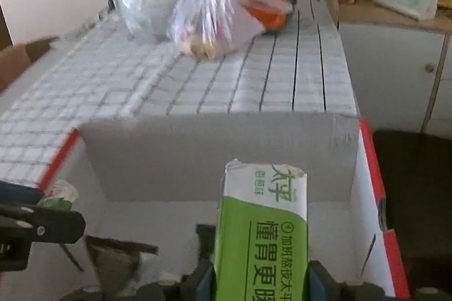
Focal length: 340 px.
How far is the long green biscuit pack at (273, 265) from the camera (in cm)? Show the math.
Physical size ≈ 3.6 cm
Edges: (215, 260), (306, 268)
Apparent size = √((306 - 215)² + (268 - 260)²) = 91 px
Depth = focal length · physical size / apparent size = 340 · 3.6 / 91 = 13.5 cm
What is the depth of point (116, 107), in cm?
51.5
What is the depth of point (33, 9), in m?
0.973
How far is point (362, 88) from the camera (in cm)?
83.8
